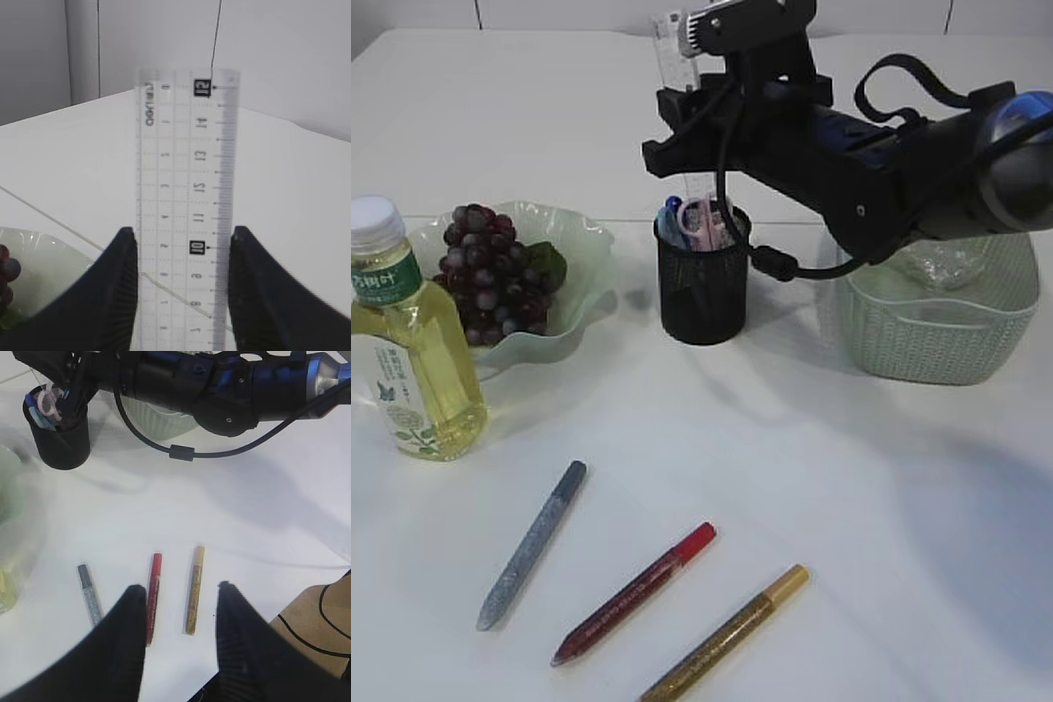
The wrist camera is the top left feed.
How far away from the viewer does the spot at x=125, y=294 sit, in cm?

9.4

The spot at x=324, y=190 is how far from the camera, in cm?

57.6

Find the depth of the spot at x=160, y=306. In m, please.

0.125

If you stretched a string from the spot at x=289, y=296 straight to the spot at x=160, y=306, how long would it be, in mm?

58

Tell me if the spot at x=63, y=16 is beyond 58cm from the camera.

yep

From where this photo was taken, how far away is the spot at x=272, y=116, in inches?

34.0

